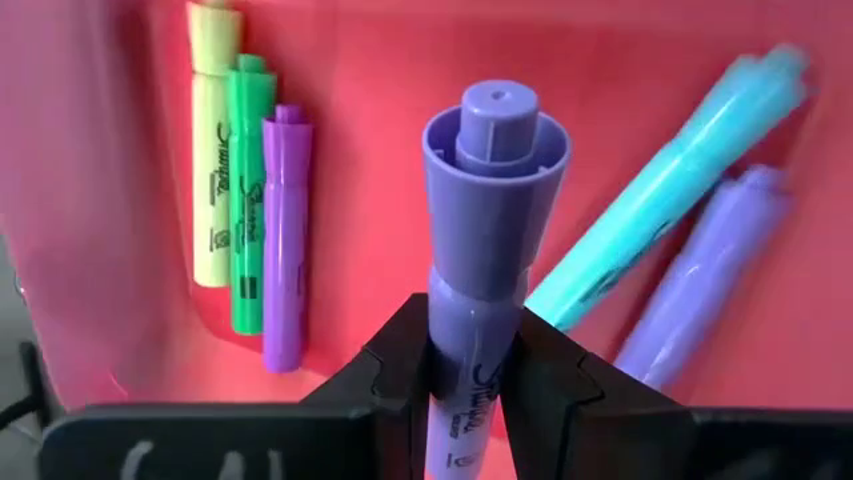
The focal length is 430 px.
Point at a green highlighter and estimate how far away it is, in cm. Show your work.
Pixel: (245, 200)
Opposite edges: (251, 55), (251, 335)
Size in pixels = 335 - 55 = 280 px
Physical size ~ 12.3 cm
Distance = focal length * physical size / size in pixels = 430 * 12.3 / 280 = 18.9 cm
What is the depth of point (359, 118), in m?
0.168
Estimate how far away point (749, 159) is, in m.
0.125
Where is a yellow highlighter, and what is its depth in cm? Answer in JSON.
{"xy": [211, 147], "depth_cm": 17.7}
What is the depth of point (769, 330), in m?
0.137
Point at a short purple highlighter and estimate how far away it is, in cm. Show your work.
Pixel: (284, 234)
Opposite edges: (264, 238), (307, 238)
Size in pixels = 307 - 264 = 43 px
Physical size ~ 1.8 cm
Distance = focal length * physical size / size in pixels = 430 * 1.8 / 43 = 18.0 cm
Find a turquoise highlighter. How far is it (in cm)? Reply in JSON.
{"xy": [668, 187], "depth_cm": 12.3}
